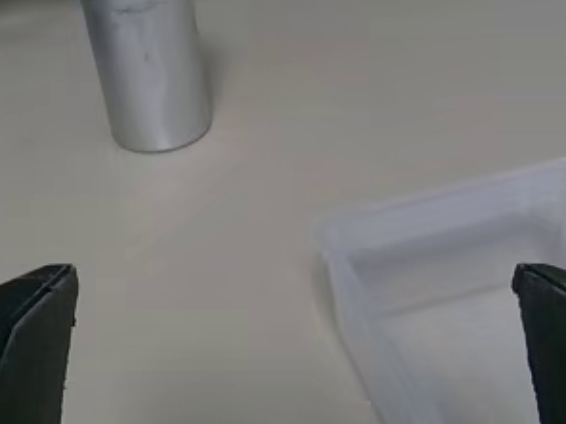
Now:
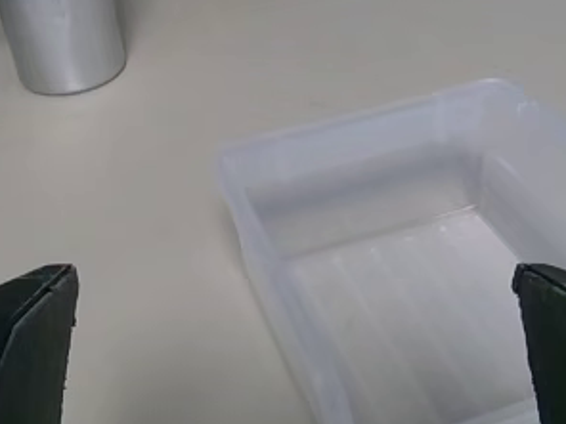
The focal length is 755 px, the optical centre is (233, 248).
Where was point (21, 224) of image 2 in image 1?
[125, 278]
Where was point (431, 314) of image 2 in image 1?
[518, 373]
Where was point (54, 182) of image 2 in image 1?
[152, 237]
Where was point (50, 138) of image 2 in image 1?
[146, 194]
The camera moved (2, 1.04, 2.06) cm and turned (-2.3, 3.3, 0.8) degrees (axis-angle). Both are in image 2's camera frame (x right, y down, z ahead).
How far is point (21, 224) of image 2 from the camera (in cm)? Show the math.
Same point in image 1: (125, 278)
Lens distortion: small
Without the rotation = (125, 278) rotated by (2.3, -3.3, -0.8) degrees = (81, 250)
Shift in x = 81 - 21 = 60 px
Pixels from centre = 81 - 233 = -152 px
Depth = (focal length * move right - pixels from centre * move ahead) / shift = (755 * 2 - (-152) * 2.06) / 60 = (1510 - (-313.12)) / 60 = 1823.12 / 60 = 30.4 cm
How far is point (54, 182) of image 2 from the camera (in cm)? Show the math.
Same point in image 1: (152, 237)
Lens distortion: small
Without the rotation = (152, 237) rotated by (2.3, -3.3, -0.8) degrees = (107, 208)
Shift in x = 107 - 54 = 53 px
Pixels from centre = 107 - 233 = -126 px
Depth = (focal length * move right - pixels from centre * move ahead) / shift = (755 * 2 - (-126) * 2.06) / 53 = (1510 - (-259.56)) / 53 = 1769.56 / 53 = 33.4 cm
